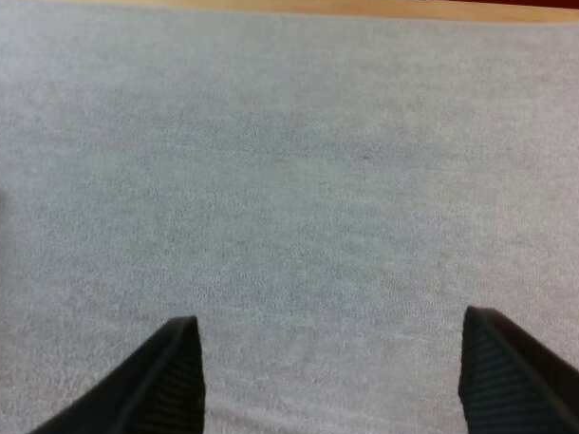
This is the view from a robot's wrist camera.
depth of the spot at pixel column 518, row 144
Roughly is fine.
532 millimeters
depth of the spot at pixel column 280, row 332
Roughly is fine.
469 millimeters
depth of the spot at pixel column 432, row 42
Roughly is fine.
614 millimeters
